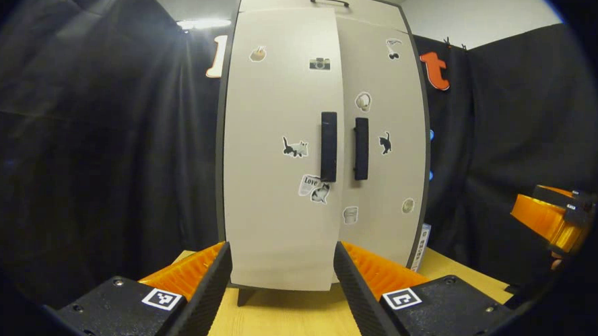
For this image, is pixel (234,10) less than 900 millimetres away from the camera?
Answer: Yes.
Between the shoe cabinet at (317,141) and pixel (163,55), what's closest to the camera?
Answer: When the shoe cabinet at (317,141) and pixel (163,55) are compared by distance to the camera, the closer is the shoe cabinet at (317,141).
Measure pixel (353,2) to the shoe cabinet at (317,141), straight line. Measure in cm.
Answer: The direct distance between pixel (353,2) and the shoe cabinet at (317,141) works out to 54.2 centimetres.
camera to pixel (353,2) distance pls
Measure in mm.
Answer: Pixel (353,2) has a depth from the camera of 466 millimetres.
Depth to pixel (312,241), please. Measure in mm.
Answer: Seen from the camera, pixel (312,241) lies at a depth of 445 millimetres.
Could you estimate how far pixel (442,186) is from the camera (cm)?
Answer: The distance from the camera to pixel (442,186) is 105.5 centimetres.
